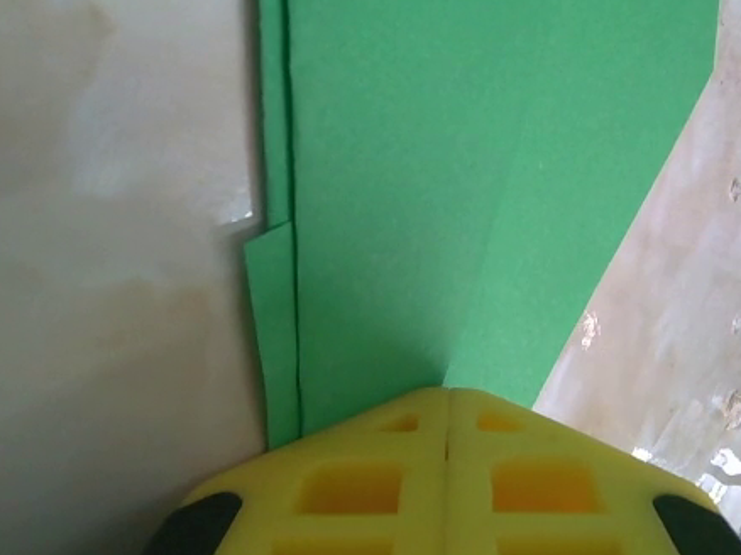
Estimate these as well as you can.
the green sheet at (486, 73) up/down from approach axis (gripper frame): Up by 49 mm.
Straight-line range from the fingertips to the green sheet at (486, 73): 49 mm.
